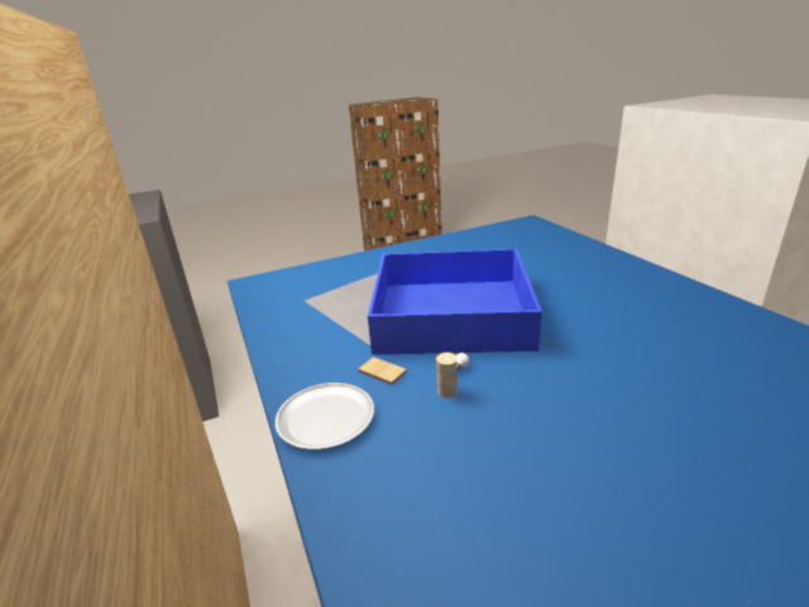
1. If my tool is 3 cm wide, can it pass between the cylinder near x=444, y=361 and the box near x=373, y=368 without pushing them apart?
Yes
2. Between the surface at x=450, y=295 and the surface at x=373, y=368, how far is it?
29 cm
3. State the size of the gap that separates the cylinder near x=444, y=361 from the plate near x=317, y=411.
10 cm
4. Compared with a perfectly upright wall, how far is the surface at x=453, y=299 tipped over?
90 degrees
